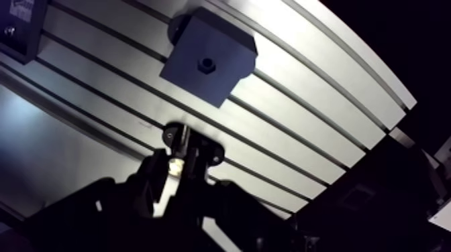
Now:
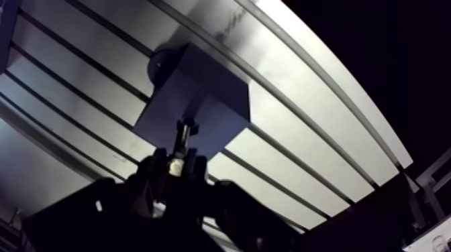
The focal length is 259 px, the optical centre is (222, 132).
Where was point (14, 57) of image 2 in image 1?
[44, 44]
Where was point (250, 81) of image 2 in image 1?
[255, 34]
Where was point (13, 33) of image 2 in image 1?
[44, 22]
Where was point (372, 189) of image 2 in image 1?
[384, 134]
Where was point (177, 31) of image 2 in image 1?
out of view
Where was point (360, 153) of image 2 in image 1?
[364, 95]
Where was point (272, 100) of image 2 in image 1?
[275, 49]
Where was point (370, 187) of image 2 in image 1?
[381, 132]
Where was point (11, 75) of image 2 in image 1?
[41, 61]
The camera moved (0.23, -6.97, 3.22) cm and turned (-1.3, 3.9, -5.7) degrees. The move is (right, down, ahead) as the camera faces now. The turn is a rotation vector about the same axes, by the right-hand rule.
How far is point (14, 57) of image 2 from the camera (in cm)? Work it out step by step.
In image 1: (44, 44)
Lens distortion: too large to triangulate
Depth by eye ≈ 24.9 cm
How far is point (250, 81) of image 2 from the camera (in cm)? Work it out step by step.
In image 1: (255, 34)
Lens distortion: too large to triangulate
Depth by eye ≈ 26.1 cm
